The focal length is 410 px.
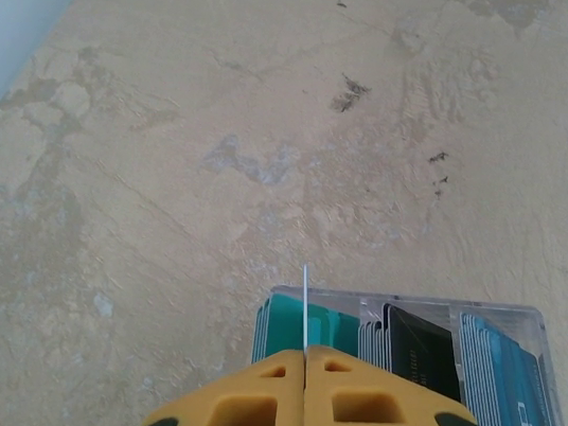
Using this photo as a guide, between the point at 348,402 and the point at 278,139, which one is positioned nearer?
the point at 348,402

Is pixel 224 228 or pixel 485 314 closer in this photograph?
pixel 485 314

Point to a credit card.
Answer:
(304, 294)

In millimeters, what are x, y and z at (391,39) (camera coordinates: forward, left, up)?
(299, -79, 127)

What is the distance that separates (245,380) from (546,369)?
164mm

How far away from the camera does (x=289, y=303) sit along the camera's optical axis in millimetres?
142

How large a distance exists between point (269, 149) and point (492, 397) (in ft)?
0.602

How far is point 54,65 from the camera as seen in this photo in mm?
341

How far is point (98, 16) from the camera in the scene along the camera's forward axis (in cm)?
36.7

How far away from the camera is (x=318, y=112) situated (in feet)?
0.900

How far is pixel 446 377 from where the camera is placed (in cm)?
14.3

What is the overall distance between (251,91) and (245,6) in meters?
0.100

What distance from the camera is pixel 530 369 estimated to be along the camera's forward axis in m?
0.164

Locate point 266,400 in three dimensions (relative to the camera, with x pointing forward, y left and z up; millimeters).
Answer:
(71, 3, -32)

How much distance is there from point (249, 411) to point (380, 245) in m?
0.161

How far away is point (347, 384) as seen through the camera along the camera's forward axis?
0.072m

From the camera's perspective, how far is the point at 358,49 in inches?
11.77

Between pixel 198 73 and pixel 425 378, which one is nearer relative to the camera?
pixel 425 378
